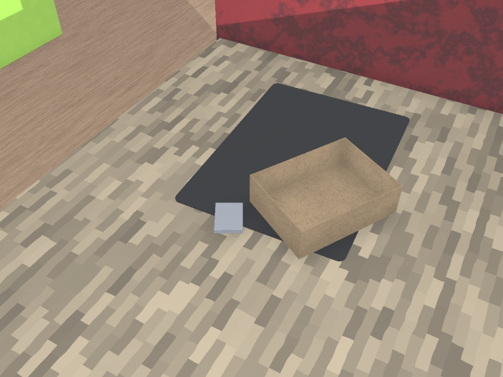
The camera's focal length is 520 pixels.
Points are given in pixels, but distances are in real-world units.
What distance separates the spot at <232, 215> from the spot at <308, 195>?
around 16 cm

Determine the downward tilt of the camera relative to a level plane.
around 43°

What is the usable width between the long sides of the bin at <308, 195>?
around 17 cm

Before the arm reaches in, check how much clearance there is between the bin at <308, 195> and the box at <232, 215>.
around 2 cm

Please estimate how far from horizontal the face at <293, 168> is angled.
around 90°

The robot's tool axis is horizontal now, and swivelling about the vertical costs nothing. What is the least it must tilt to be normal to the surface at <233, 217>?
around 90°

